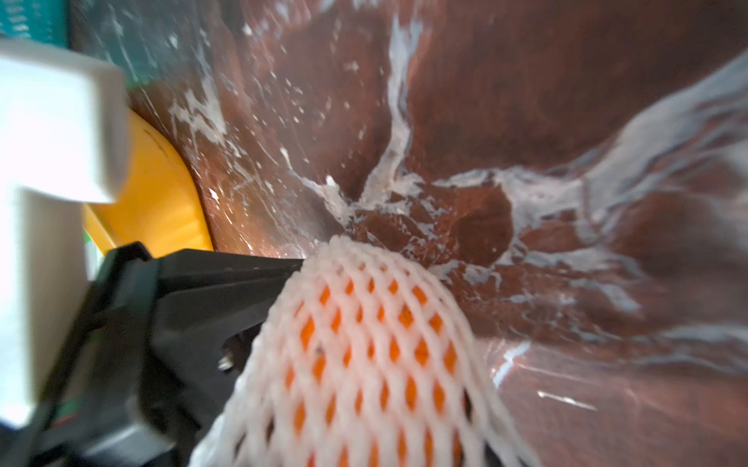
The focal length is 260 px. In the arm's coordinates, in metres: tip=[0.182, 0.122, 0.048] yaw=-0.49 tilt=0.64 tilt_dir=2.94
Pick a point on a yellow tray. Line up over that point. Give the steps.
Yellow tray: at (157, 216)
Going straight down, the gripper lands at: (421, 303)
Error right in the picture ≈ -0.190 m
Error up in the picture ≈ -0.006 m, after correcting for the viewing angle (in raw pixels, the point is above the landing spot)
Picture right, in the arm's axes = (cos(yaw), sin(yaw)) = (cos(-0.49), sin(-0.49)) = (0.882, -0.471)
Picture up, in the arm's axes = (-sin(yaw), cos(yaw)) = (0.471, 0.882)
Move = error right * picture right + error up * picture up = -0.190 * (0.882, -0.471) + (-0.006) * (0.471, 0.882) = (-0.170, 0.084) m
Goal = tip + move = (0.182, 0.122) + (-0.170, 0.084) = (0.012, 0.206) m
Distance to move = sqrt((-0.170)^2 + 0.084^2) = 0.190 m
Already lined up (within 0.02 m)? 0.190 >= 0.02, so no
